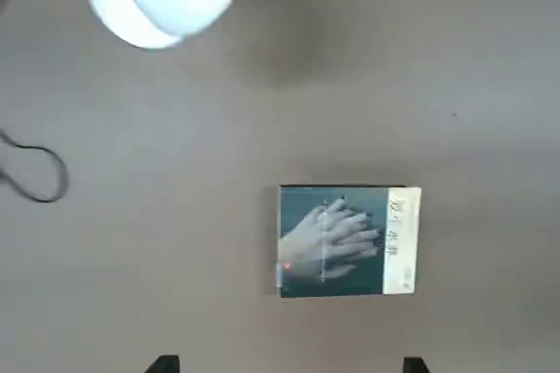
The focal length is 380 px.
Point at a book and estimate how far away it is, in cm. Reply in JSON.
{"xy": [347, 238], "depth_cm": 55.6}
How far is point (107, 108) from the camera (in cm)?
50.6
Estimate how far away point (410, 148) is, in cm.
55.6
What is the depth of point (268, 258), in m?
0.577
